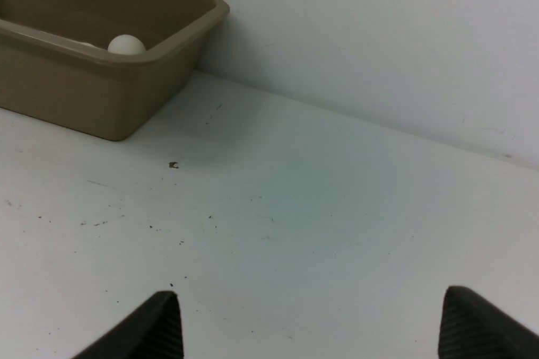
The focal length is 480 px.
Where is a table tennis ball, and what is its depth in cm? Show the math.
Location: (124, 45)
Endpoints: (109, 44), (143, 44)
Apparent size = 143 - 109 = 34 px
Real size ≈ 3.3 cm
Depth = focal length × real size / apparent size = 480 × 3.3 / 34 = 46.6 cm
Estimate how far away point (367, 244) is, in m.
0.39
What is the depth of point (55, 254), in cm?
31.3
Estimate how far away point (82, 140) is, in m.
0.42
